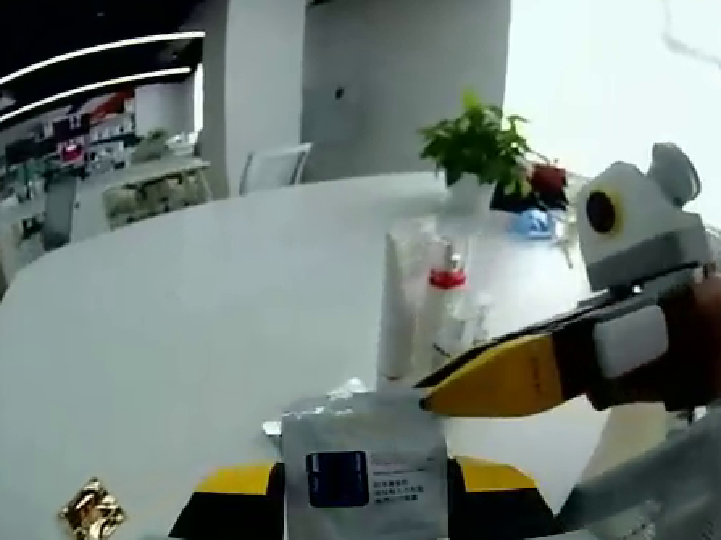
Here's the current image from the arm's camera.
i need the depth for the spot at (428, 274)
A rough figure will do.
Roughly 12 in from the viewpoint.
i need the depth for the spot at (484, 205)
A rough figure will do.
Roughly 40 in from the viewpoint.
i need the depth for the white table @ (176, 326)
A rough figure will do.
Roughly 17 in from the viewpoint.
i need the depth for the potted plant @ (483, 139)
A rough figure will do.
Roughly 37 in from the viewpoint.
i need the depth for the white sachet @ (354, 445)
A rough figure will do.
Roughly 5 in from the viewpoint.
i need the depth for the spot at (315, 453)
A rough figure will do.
Roughly 5 in from the viewpoint.
